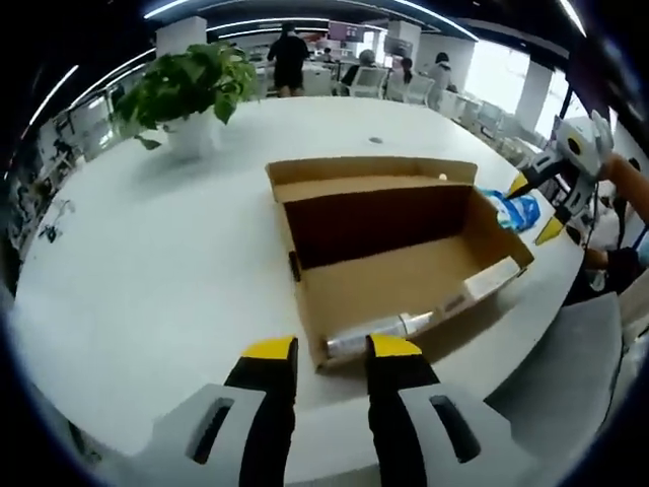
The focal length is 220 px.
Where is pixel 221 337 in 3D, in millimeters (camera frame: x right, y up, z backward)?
(-121, -104, -194)

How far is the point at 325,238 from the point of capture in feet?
0.841

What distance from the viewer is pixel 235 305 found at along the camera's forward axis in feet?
0.723

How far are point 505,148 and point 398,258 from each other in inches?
108.20

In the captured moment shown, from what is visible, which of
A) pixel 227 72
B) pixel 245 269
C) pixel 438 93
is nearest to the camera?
pixel 245 269

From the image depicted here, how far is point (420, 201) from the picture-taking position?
26.7cm

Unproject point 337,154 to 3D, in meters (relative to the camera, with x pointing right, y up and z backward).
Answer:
(0.011, 0.198, -0.464)

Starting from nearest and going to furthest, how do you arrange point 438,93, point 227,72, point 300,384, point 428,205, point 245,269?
1. point 300,384
2. point 245,269
3. point 428,205
4. point 227,72
5. point 438,93

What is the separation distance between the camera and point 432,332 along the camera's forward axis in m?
0.219

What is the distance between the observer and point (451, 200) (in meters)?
0.285

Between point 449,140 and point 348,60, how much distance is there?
2.861 metres

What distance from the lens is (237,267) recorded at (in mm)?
254

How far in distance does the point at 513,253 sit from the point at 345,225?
245 millimetres

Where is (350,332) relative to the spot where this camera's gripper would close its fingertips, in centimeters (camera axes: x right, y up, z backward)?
(1.9, -3.5, -6.3)

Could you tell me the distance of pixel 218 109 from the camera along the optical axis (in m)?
0.311

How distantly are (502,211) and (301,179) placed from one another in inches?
16.18

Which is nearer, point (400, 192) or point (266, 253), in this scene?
point (400, 192)

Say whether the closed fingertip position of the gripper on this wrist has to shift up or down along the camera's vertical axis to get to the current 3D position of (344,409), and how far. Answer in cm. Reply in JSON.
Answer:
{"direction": "down", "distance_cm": 11.2}

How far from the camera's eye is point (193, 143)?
0.396 meters

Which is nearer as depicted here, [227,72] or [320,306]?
[320,306]

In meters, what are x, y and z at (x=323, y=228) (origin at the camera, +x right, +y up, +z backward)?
(-0.010, 0.014, -0.246)

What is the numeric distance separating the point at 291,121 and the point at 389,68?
131.15 inches

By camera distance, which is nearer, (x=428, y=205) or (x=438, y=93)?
(x=428, y=205)

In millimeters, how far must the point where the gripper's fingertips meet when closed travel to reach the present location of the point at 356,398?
116

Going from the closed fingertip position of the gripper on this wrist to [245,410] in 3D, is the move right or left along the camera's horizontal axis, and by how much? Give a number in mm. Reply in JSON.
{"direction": "left", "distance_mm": 25}

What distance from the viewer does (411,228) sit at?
298 mm

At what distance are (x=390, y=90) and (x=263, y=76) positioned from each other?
186.4 centimetres
